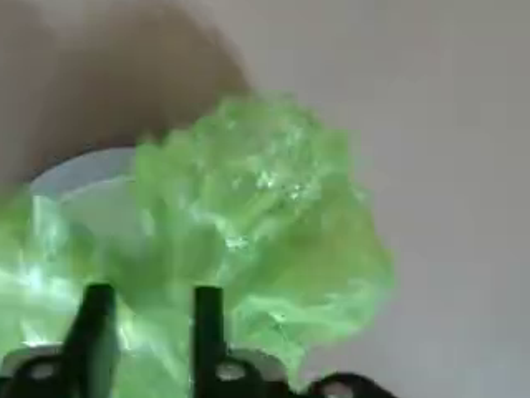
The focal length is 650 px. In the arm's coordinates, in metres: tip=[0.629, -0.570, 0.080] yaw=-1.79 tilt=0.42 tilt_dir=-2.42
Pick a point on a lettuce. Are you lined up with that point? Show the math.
Lettuce: pixel (282, 219)
Going straight down, the gripper lands at: (154, 313)
Gap right in the picture ≈ 0.036 m
Gap up in the picture ≈ 0.016 m
Picture right, in the arm's axes = (cos(yaw), sin(yaw)) = (cos(-1.79), sin(-1.79)) = (-0.217, -0.976)
Picture up, in the arm's axes = (-sin(yaw), cos(yaw)) = (0.976, -0.217)
Move = gap right × picture right + gap up × picture up = 0.036 × (-0.217, -0.976) + 0.016 × (0.976, -0.217) = (0.008, -0.039) m
New position = tip + move = (0.629, -0.570) + (0.008, -0.039) = (0.637, -0.609) m
Distance to move = √(0.008² + (-0.039)²) = 0.040 m
Lined up (within 0.02 m)? 0.040 ≥ 0.02, so no
